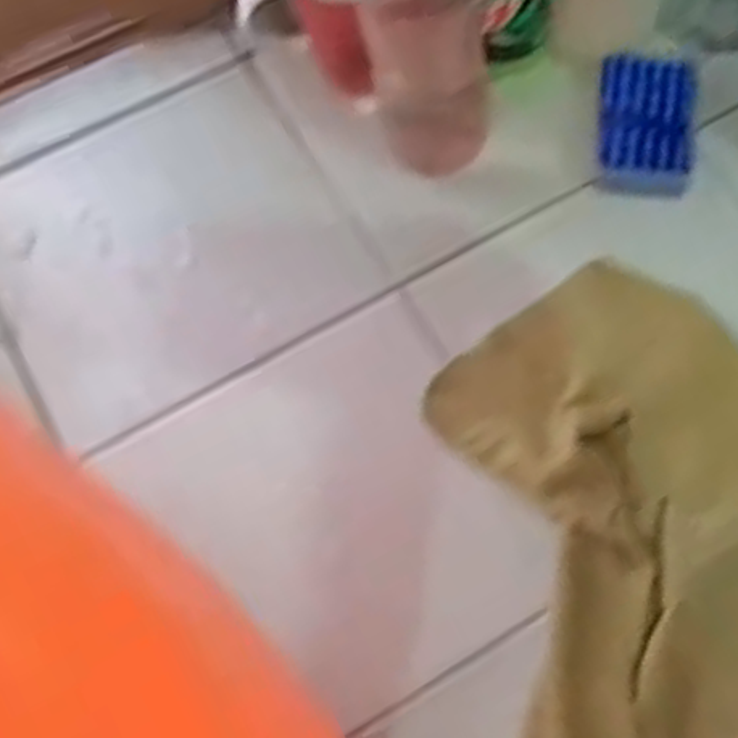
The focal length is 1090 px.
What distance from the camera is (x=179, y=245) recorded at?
2.191ft

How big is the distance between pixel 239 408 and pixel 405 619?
15.0cm

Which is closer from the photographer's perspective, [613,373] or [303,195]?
[613,373]

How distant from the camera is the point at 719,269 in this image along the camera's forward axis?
0.62 meters

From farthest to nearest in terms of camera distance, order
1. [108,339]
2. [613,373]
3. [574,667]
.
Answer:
[108,339], [613,373], [574,667]

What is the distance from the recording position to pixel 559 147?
649 mm

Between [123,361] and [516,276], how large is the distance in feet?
0.74

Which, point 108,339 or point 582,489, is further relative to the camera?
point 108,339

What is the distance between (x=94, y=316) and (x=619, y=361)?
0.987 ft

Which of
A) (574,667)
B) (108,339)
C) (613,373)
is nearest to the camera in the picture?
(574,667)

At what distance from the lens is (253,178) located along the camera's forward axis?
2.232 ft

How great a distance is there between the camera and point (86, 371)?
0.64 m

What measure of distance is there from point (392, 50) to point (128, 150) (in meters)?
0.20

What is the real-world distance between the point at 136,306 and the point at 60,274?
0.166ft

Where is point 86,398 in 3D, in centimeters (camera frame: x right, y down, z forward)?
(-15.4, 1.6, 63.3)

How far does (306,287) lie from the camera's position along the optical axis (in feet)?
2.11

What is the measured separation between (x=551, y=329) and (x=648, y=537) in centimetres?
12.9

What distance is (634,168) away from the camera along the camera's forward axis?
0.63 metres

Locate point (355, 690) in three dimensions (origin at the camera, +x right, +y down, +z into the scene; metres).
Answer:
(-0.005, 0.161, 0.555)

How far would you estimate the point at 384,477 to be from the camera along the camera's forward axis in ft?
1.97

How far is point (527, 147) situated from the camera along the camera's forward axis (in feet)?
2.15

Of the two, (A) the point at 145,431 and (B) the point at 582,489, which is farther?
(A) the point at 145,431

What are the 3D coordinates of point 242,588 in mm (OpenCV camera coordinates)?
(-63, 113, 579)
